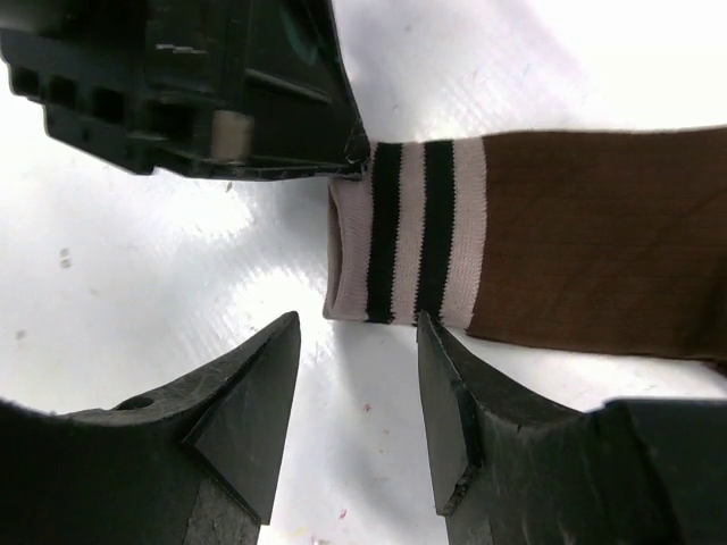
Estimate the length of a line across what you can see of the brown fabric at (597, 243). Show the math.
Physical size ≈ 8.1 cm
Edges: (597, 133), (597, 351)
Size in pixels = 351 − 133 = 218 px
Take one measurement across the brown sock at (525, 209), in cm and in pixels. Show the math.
Physical size ≈ 8.0 cm
Edges: (525, 133), (525, 344)
Size in pixels = 344 − 133 = 211 px
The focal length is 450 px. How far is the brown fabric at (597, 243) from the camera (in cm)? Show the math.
Distance from the camera = focal length × physical size / size in pixels = 450 × 8.1 / 218 = 16.7 cm
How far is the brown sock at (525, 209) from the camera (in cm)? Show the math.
Distance from the camera = focal length × physical size / size in pixels = 450 × 8.0 / 211 = 17.1 cm
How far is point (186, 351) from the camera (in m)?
0.188
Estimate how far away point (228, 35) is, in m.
0.077
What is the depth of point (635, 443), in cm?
3.2
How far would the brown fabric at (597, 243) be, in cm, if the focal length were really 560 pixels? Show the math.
Distance from the camera = focal length × physical size / size in pixels = 560 × 8.1 / 218 = 20.8 cm
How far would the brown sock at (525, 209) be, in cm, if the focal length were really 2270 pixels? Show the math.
Distance from the camera = focal length × physical size / size in pixels = 2270 × 8.0 / 211 = 86.1 cm
